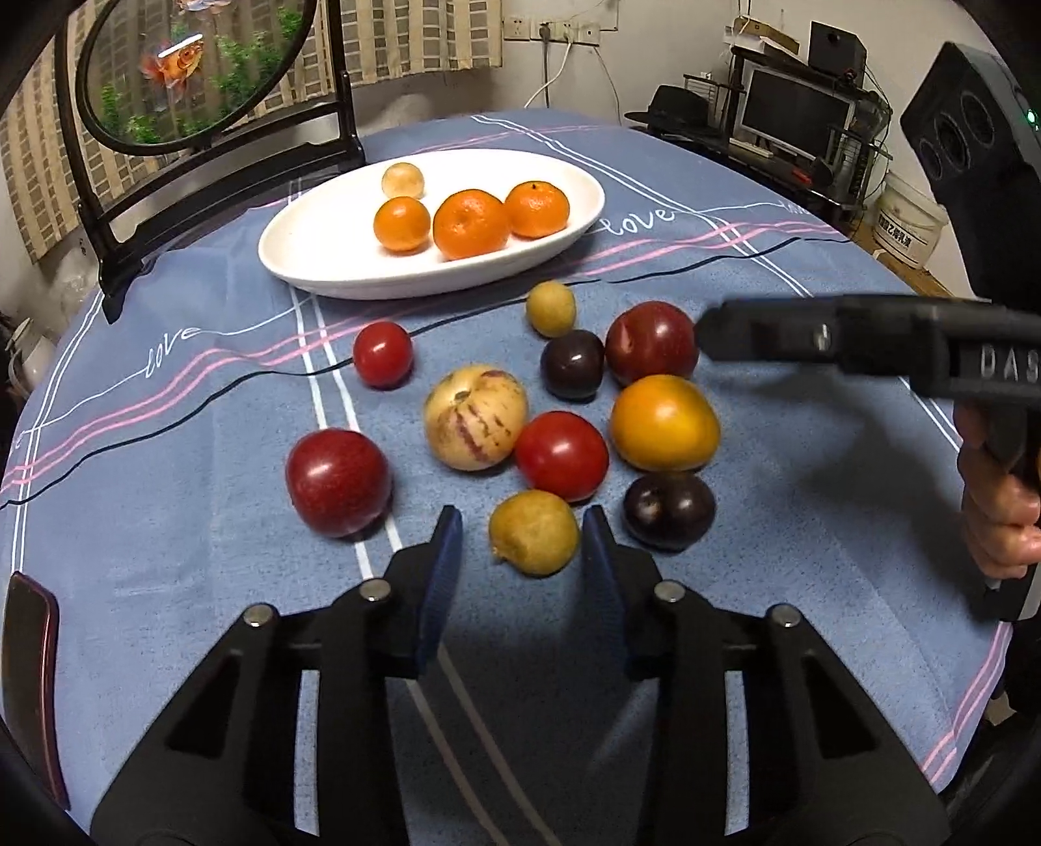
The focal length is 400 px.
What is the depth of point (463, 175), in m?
0.33
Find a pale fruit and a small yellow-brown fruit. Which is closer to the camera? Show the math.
Pale fruit: at (402, 180), depth ≈ 28.6 cm
Small yellow-brown fruit: at (534, 531), depth ≈ 11.4 cm
Compare the depths: 11.4 < 28.6
Closer: small yellow-brown fruit
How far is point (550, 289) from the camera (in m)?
0.19
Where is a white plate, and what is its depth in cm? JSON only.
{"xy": [293, 259], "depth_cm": 23.4}
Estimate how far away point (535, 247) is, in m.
0.19
